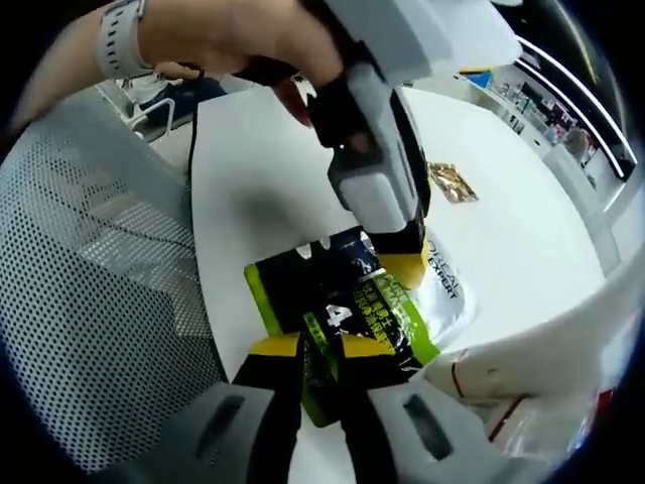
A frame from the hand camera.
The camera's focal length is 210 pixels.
Please tell me whether the surface at (330, 217) or the surface at (415, 335) is farther from the camera. -> the surface at (330, 217)
Please estimate how far the surface at (217, 282) lies from the surface at (253, 144). -> 16.3 centimeters
Estimate depth: the surface at (204, 236). -> 15.2 centimeters
What's the distance from my viewpoint to the surface at (338, 223)? -> 16.9 centimeters
